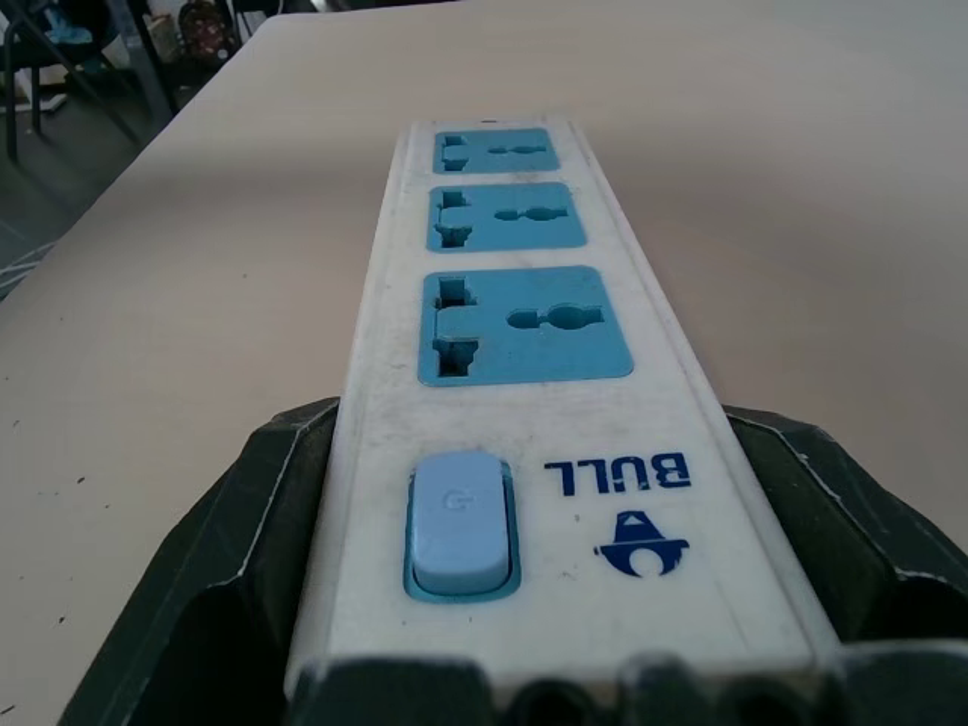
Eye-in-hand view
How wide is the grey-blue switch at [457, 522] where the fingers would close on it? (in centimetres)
Just about 1.1 centimetres.

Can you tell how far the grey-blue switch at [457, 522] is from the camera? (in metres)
Roughly 0.067 metres.

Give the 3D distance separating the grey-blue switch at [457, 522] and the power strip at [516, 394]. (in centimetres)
About 2.5 centimetres apart.

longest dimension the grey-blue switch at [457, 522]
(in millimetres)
I make the grey-blue switch at [457, 522] about 17 millimetres.

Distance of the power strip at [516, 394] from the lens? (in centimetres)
The power strip at [516, 394] sits about 8.6 centimetres away.

